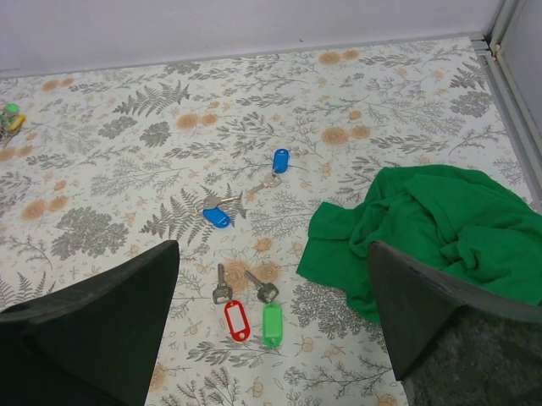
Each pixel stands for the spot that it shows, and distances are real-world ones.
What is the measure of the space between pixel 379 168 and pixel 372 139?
5.7 centimetres

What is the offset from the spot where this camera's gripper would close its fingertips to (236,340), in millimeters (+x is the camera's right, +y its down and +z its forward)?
(-41, 131, 221)

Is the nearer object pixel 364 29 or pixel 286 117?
pixel 286 117

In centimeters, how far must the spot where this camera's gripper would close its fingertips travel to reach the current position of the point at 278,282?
26.3

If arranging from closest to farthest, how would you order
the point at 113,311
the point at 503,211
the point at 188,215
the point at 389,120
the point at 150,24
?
the point at 113,311
the point at 503,211
the point at 188,215
the point at 389,120
the point at 150,24

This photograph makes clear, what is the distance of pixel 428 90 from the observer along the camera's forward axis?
1.757 feet

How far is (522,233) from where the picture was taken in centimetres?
31.9

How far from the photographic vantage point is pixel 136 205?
50.0cm

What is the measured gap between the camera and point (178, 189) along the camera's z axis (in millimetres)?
505

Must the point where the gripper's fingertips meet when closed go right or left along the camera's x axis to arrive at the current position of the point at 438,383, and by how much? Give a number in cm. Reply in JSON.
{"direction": "right", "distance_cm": 4.3}

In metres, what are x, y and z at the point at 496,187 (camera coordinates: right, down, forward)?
(0.268, -0.024, 0.395)

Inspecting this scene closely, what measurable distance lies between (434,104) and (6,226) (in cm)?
70.2

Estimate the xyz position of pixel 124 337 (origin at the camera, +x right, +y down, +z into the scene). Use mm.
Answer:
(-44, 38, 96)

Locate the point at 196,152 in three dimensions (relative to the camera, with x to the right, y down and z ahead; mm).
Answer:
(-126, -88, 540)

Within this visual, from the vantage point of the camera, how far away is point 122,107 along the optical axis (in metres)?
0.637

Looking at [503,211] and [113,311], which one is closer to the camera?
[113,311]

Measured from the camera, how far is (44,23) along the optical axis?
0.670 meters

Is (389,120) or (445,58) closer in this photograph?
(389,120)

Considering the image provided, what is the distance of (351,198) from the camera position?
0.449 meters

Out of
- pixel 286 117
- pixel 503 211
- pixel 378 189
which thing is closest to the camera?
pixel 503 211

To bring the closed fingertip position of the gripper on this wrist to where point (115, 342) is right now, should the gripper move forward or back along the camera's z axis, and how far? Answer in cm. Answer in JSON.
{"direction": "back", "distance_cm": 5.8}

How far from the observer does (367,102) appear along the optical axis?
54.2 cm

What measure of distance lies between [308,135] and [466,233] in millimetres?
272

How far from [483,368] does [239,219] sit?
0.403 m

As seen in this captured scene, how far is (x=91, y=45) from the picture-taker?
2.308ft

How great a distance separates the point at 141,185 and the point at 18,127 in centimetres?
35.3

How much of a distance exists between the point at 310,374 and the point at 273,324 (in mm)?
64
